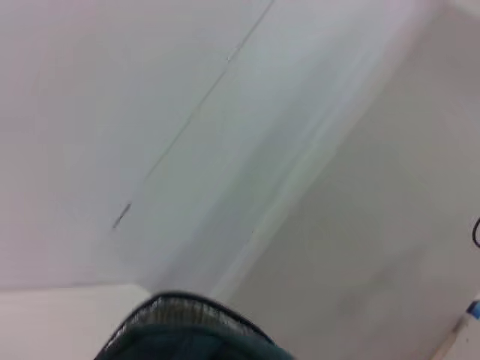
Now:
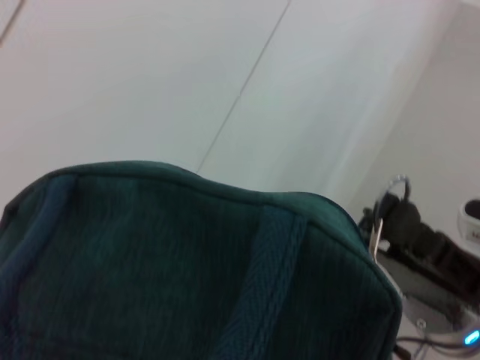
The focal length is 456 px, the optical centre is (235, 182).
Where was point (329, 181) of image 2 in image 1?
[287, 174]
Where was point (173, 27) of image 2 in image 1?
[142, 21]
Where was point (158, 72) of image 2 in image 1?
[119, 69]
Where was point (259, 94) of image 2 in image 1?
[230, 92]
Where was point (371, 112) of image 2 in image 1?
[340, 109]
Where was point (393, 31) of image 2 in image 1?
[376, 33]
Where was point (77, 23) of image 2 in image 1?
[23, 13]
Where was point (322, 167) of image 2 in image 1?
[282, 162]
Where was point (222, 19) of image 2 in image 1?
[200, 14]
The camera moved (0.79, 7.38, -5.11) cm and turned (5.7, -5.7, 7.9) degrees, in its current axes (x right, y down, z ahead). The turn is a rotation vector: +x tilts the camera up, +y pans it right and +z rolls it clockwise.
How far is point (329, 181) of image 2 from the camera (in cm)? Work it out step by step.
Same point in image 1: (287, 174)
Lens distortion: small
Without the rotation = (287, 174) rotated by (-5.7, 5.7, -7.9) degrees = (335, 209)
Disparity in y = 209 - 181 = 28 px
Pixels from centre = 209 - 182 = 27 px
Depth = (focal length * move down - pixels from centre * move ahead) / disparity = (456 * 7.38 - 27 * (-5.11)) / 28 = (3365.28 - (-137.97)) / 28 = 3503.25 / 28 = 125.1 cm
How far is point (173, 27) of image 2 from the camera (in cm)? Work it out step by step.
Same point in image 1: (142, 21)
Lens distortion: small
Without the rotation = (142, 21) rotated by (-5.7, 5.7, -7.9) degrees = (173, 83)
Disparity in y = 83 - 27 = 56 px
Pixels from centre = 83 - 182 = -99 px
Depth = (focal length * move down - pixels from centre * move ahead) / disparity = (456 * 7.38 - (-99) * (-5.11)) / 56 = (3365.28 - 505.89) / 56 = 2859.39 / 56 = 51.1 cm
